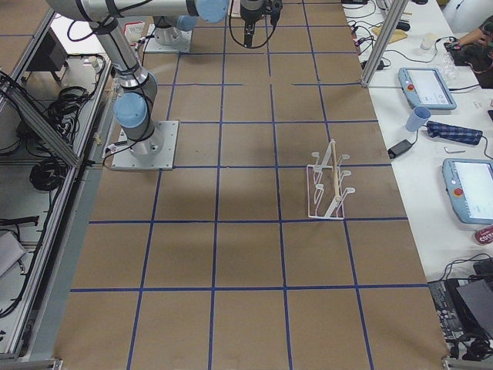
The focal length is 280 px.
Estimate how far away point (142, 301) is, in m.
0.928
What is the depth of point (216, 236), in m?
1.032
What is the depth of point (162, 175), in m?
1.162
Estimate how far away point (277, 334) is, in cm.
87.7
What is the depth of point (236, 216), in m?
1.069
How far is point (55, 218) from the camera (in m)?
1.780
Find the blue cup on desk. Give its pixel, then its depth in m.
(420, 114), 1.312 m
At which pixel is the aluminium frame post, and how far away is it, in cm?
(394, 17), 110.6 cm
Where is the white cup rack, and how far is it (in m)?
(326, 194), 1.107 m
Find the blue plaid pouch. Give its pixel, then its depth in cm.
(448, 132), 131.0 cm
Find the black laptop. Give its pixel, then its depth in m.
(464, 307), 0.903 m
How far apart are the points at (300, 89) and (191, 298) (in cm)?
105.9
